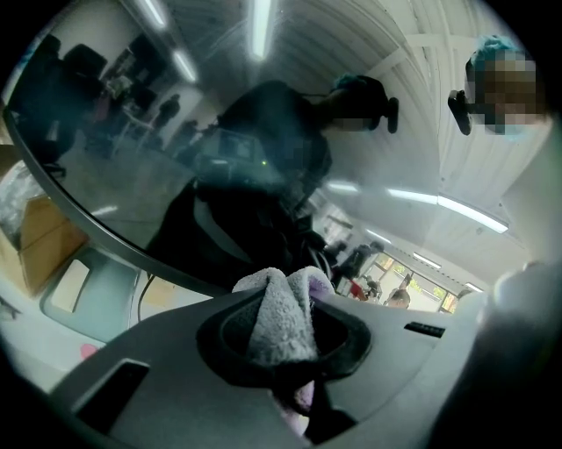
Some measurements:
Prompt: distance from the surface at (288, 297) to the surface at (305, 295)? Reply in plain English.
Response: 11 mm or so.

Prompt: Looking at this photo, what's the depth of the surface at (269, 316)? Reply in plain English.
Response: 71 mm, roughly.

Prompt: Taking depth into account, what's the distance between the surface at (242, 314) and the surface at (269, 316)? Reply in plain English.
Response: Approximately 16 mm.

